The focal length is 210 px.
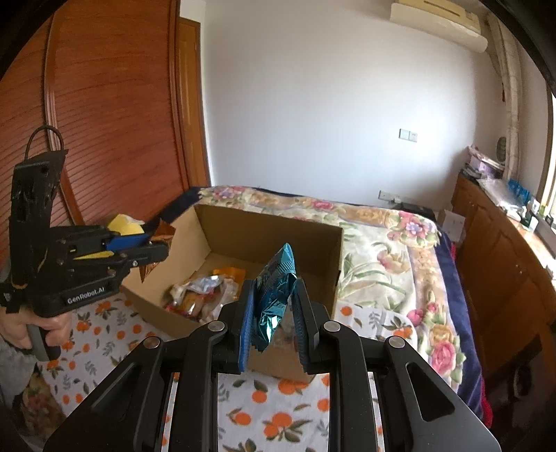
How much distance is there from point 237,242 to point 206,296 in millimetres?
135

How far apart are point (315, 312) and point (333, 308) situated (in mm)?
155

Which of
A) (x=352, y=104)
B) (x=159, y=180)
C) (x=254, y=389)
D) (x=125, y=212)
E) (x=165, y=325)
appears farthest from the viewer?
(x=352, y=104)

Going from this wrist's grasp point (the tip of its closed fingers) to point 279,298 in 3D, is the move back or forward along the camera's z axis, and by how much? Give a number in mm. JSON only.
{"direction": "back", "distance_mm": 22}

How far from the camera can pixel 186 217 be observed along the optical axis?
1.330 feet

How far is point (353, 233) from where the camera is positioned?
998 millimetres

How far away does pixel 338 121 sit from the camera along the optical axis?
5.160ft

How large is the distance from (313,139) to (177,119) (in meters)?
1.18

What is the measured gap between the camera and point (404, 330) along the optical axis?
0.984 feet

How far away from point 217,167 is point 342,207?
154.5 cm

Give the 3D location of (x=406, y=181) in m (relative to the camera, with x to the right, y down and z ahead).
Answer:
(1.205, -0.437, 1.618)

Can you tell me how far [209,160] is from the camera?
218.8cm

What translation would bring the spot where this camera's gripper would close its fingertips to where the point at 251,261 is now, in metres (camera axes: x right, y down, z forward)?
(-0.047, 0.031, 0.333)

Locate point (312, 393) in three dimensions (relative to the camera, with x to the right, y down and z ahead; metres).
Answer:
(0.057, 0.230, 0.234)

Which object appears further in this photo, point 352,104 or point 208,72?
point 208,72

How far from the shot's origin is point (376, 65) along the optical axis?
117.3 cm

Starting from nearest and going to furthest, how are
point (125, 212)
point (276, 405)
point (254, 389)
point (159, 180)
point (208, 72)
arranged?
point (276, 405) < point (254, 389) < point (125, 212) < point (159, 180) < point (208, 72)

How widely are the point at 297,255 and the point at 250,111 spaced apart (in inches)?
70.41

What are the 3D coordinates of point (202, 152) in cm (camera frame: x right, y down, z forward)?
(-70.1, -78.9, 198.4)

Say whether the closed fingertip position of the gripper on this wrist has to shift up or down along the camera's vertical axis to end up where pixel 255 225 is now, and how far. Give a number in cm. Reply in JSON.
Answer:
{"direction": "up", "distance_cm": 4.5}

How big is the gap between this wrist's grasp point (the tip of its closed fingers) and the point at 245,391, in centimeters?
22.4

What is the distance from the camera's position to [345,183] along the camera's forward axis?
1854mm

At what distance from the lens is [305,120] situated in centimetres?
166.0

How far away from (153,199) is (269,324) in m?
1.08

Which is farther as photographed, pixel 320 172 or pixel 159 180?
pixel 320 172

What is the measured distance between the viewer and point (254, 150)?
1.98 m

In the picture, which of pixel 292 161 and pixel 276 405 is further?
pixel 292 161
